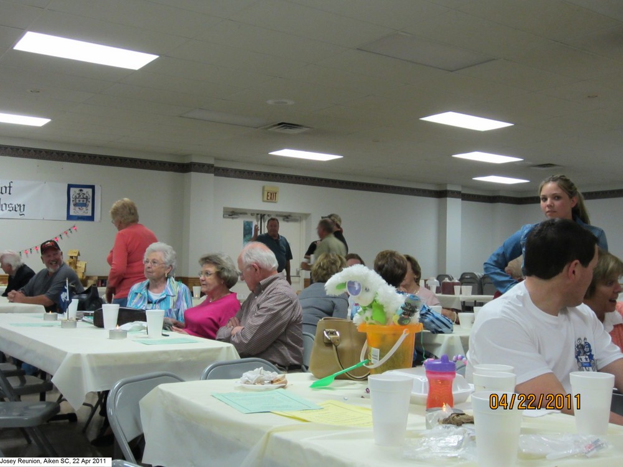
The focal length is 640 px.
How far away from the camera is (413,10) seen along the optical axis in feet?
14.7

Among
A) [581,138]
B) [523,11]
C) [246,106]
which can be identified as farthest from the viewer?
[581,138]

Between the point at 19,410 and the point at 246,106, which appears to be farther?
the point at 246,106

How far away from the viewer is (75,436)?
4129 mm

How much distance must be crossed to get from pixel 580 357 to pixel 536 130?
6.89 metres

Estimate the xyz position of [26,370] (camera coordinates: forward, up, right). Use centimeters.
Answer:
(535, -114, -237)

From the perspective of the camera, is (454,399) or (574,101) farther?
(574,101)

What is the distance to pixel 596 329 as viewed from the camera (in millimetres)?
2172

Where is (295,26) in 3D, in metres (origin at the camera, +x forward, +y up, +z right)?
(4.83, 1.56, -0.12)

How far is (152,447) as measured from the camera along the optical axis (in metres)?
1.94

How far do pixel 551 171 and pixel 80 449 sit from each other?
10.3m

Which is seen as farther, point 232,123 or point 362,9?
point 232,123

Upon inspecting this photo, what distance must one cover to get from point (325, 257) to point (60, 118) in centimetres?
494

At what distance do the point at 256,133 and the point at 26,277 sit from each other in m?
3.59

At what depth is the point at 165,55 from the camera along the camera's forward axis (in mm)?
5562

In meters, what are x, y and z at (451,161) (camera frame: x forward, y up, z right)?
(11.16, 1.25, 2.43)

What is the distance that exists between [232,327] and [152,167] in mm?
7736

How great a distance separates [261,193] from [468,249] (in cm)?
583

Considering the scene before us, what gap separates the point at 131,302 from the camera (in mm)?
4367

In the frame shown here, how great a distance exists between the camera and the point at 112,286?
5.55 m

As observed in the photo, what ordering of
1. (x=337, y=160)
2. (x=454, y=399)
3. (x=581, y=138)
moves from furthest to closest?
(x=337, y=160) → (x=581, y=138) → (x=454, y=399)

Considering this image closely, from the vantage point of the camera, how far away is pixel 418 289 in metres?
5.27

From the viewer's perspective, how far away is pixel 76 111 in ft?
25.7
